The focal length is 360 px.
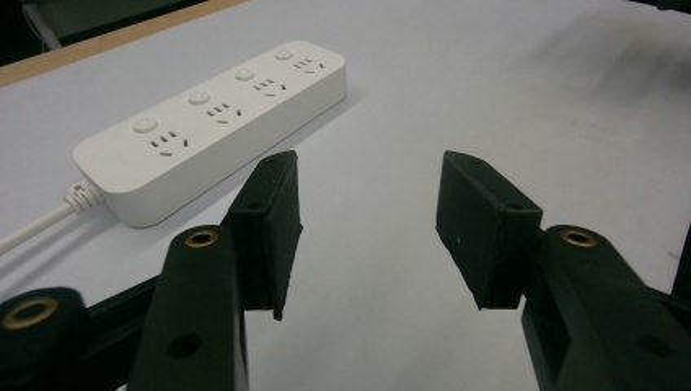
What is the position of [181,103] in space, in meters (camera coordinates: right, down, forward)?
(-0.117, -0.066, 0.251)

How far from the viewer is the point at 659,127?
0.276 meters

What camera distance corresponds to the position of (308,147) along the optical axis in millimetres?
264

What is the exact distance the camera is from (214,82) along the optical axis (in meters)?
0.270

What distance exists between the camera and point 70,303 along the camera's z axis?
0.062 m

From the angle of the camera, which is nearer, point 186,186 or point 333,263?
point 333,263

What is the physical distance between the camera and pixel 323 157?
10.15 inches

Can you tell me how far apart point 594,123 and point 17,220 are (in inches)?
16.38

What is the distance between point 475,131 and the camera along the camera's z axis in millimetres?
276

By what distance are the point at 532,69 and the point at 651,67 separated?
114mm

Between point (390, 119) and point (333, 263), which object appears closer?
point (333, 263)

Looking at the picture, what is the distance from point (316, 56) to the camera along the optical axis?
0.297m

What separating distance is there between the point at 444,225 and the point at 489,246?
0.026 meters

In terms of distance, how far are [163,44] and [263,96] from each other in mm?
211

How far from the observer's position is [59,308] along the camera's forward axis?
0.198 ft

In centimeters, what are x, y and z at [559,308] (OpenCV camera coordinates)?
(3.9, 2.1, 6.4)

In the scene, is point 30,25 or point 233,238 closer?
point 233,238
